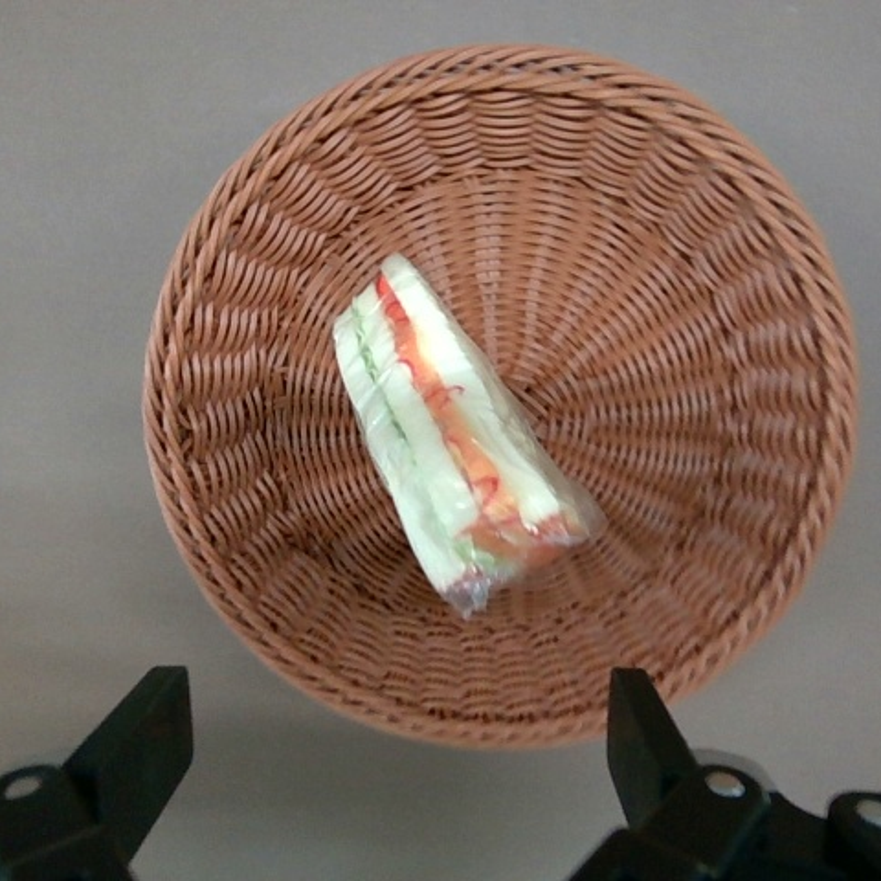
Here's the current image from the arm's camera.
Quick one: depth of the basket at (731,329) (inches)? 12.5 inches
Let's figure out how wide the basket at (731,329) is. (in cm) 29.1 centimeters
